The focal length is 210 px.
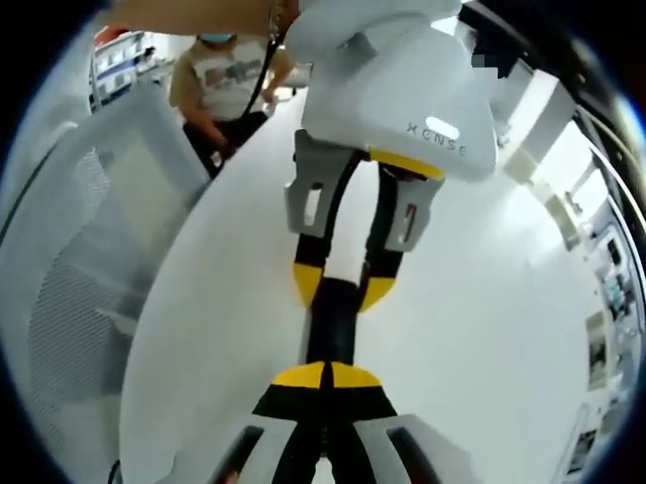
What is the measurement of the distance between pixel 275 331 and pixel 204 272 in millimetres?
87

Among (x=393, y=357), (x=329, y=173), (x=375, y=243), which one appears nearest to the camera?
(x=329, y=173)

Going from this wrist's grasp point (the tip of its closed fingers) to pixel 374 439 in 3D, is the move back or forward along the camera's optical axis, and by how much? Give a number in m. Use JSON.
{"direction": "back", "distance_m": 0.083}

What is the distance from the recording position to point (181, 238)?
190 millimetres

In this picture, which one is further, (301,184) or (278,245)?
(278,245)

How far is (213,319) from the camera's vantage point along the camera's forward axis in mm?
161

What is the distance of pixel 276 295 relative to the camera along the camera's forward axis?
0.18 metres

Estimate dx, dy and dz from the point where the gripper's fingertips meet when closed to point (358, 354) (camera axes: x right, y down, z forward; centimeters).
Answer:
(1.9, 2.7, 4.3)

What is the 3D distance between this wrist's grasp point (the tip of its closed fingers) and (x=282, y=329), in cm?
6.2

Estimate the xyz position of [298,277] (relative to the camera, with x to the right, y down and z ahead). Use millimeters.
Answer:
(-18, 13, 152)

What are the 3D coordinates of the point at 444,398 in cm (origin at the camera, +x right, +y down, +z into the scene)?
(12.3, 14.2, 15.7)

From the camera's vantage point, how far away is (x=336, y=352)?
154 mm

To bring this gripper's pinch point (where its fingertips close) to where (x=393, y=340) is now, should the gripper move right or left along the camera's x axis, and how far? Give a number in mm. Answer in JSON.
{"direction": "right", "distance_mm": 53}

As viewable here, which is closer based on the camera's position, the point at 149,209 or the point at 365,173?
the point at 149,209

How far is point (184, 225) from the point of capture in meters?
0.20

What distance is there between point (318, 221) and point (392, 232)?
0.156 feet

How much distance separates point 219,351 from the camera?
150mm

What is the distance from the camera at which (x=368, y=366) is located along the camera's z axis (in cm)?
16.6

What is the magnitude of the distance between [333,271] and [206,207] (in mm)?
161

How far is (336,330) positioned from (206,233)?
0.16 meters

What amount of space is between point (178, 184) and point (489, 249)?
46.5 centimetres

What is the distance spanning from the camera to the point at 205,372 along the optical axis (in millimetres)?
138

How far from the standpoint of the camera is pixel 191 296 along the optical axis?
0.543ft

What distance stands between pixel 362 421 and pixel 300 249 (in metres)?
0.11

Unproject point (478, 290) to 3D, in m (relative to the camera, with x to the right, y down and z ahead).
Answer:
(0.208, 0.042, 0.229)

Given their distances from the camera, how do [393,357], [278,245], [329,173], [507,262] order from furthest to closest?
[507,262] → [278,245] → [393,357] → [329,173]
